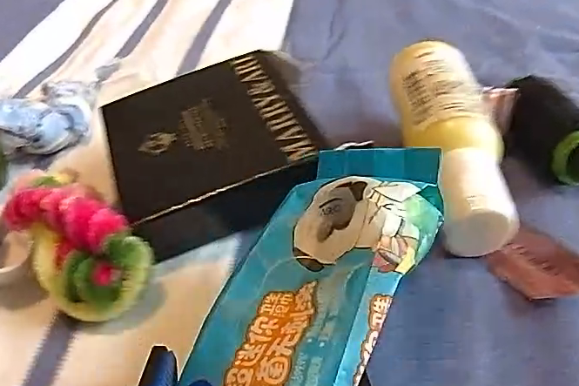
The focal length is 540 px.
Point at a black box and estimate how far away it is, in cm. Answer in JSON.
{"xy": [210, 147], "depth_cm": 17.3}
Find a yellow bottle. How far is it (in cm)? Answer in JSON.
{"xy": [449, 134], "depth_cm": 15.4}
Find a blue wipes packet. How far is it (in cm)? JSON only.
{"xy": [319, 321], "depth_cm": 10.0}
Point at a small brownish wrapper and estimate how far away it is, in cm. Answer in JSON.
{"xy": [554, 269], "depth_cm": 13.7}
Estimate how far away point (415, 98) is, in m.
0.169
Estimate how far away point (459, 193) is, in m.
0.145
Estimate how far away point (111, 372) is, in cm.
14.1
